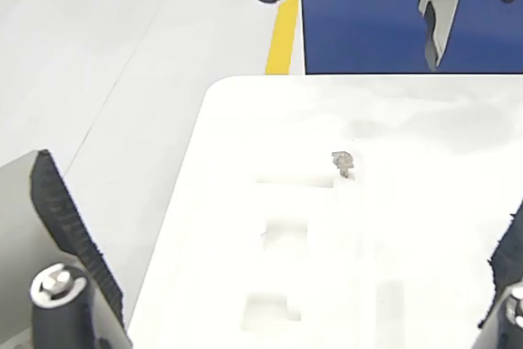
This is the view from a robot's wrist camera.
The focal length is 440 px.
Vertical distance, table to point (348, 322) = 0.029m
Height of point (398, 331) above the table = 0.000m
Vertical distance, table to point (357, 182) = 0.030m
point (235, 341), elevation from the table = 0.030m
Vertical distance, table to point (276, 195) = 0.029m
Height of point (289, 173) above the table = 0.030m
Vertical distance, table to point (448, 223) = 0.000m
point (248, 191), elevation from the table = 0.030m
